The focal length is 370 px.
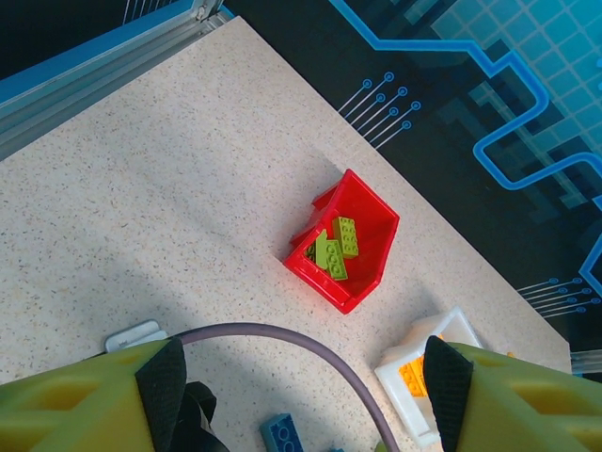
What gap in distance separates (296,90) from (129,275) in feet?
1.538

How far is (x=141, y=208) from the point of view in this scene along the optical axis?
43.9cm

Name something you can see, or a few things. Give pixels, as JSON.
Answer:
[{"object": "purple cable", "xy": [282, 334]}]

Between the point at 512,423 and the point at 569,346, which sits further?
the point at 569,346

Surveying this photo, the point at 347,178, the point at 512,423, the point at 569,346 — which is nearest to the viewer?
the point at 512,423

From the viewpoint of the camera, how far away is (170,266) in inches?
16.97

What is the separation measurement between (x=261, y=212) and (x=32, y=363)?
1.035 feet

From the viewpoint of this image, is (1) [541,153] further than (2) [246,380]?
Yes

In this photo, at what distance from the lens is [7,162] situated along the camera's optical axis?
0.377 metres

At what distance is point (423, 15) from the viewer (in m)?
0.581

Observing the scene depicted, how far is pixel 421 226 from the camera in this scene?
2.495 ft

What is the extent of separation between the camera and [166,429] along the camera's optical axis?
3.36 inches

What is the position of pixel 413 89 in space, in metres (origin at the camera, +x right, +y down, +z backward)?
(0.205, -0.247, -0.665)

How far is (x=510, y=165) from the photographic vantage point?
689 mm

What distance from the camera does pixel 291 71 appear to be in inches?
28.06

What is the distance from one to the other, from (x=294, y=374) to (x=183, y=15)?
614 mm

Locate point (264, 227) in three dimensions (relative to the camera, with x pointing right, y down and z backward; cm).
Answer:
(-5.2, 0.3, -53.1)

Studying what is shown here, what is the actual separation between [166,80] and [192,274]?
0.967 feet
